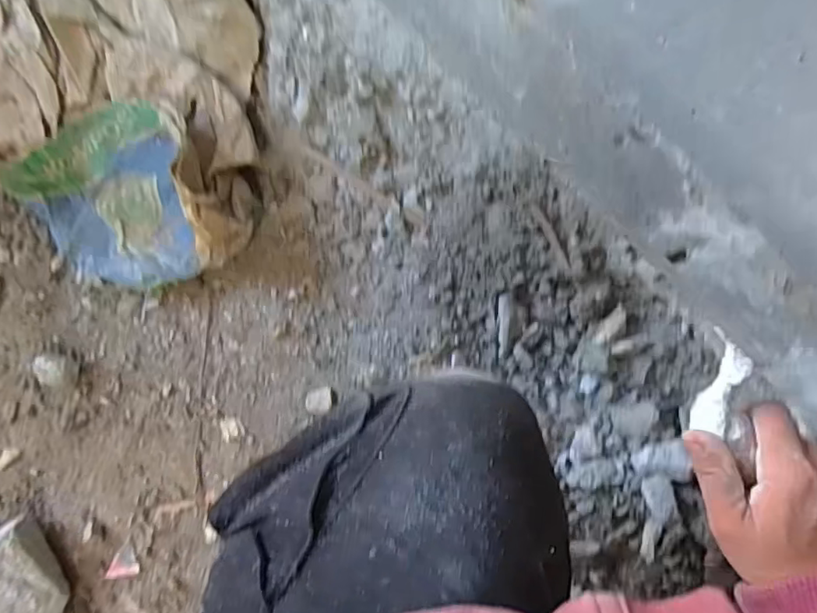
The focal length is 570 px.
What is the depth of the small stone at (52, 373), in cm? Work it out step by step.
Edge pixels: (30, 368), (78, 368)
True span ≈ 4.7 cm
Span in pixels = 78 - 30 = 48 px
Depth = focal length · true span / span in pixels = 570 · 4.7 / 48 = 55.8 cm
